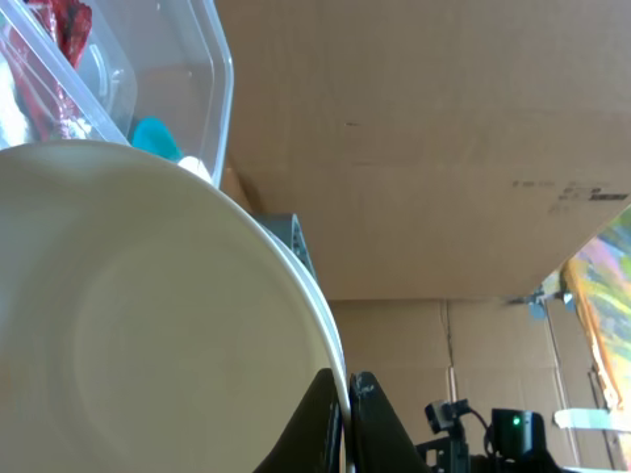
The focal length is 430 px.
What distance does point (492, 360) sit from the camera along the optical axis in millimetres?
1190

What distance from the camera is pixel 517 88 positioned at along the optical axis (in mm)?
552

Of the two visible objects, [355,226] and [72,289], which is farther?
[355,226]

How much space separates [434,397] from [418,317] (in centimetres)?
23.2

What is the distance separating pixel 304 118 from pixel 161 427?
0.550 metres

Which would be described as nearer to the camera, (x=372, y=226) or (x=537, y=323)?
(x=372, y=226)

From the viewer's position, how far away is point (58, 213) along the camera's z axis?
0.117m

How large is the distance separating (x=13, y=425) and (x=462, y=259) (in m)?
0.991

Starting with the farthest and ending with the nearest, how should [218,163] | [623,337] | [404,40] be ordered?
1. [623,337]
2. [404,40]
3. [218,163]

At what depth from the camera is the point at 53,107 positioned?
251 millimetres

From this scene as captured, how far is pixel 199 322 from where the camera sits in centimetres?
13.1

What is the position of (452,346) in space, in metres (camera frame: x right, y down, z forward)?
(0.403, 0.322, 1.223)

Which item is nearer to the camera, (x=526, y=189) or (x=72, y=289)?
(x=72, y=289)

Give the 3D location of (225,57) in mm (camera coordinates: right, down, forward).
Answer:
(-74, -149, 359)

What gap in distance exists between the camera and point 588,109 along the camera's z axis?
57.0 centimetres

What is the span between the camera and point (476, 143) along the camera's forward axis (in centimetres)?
65.0

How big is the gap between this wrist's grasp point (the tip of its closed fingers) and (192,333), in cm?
5.7

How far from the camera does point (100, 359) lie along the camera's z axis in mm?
130

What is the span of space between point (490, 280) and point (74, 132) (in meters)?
1.057

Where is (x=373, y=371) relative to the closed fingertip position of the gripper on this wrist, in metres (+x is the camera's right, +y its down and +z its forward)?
(0.165, 0.356, 1.130)

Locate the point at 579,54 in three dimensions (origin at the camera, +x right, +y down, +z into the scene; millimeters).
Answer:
(323, -223, 498)

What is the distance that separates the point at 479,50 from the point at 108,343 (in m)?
0.532

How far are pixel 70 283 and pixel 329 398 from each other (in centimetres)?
8.9

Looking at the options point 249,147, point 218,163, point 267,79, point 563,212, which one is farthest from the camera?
point 563,212

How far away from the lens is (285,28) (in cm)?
50.2

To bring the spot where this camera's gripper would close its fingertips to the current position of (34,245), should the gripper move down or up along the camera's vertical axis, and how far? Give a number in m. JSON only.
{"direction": "up", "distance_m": 0.032}

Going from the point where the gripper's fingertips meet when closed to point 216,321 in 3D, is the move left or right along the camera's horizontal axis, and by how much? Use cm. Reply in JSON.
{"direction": "left", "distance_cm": 3.5}
